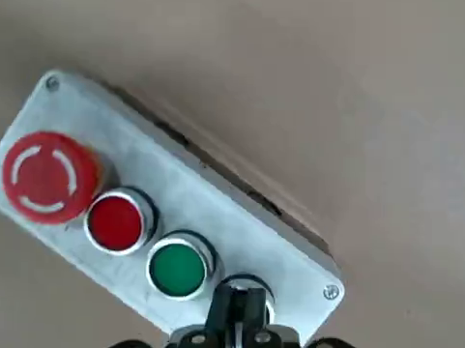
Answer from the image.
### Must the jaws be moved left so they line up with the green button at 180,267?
yes

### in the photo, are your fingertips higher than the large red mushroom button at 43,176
no

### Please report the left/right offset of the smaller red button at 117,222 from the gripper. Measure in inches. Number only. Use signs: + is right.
-2.1

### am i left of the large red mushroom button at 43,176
no

